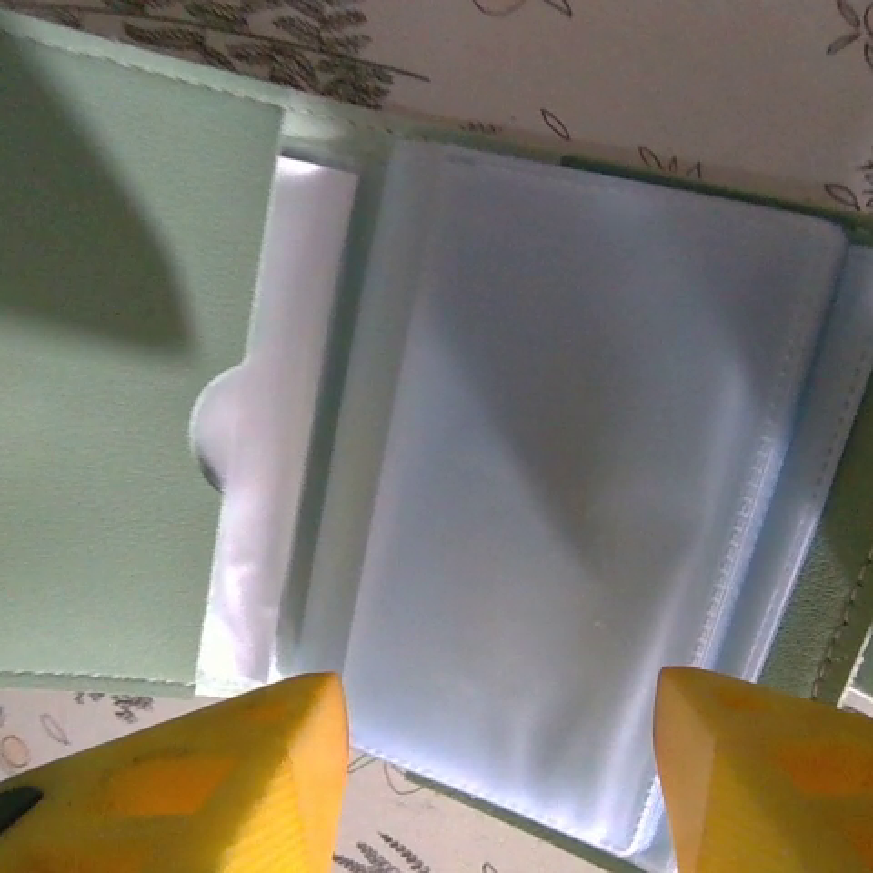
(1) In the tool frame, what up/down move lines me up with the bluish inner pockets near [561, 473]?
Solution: Up: 2.5 centimetres
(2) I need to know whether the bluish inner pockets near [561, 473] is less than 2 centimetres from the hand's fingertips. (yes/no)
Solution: No
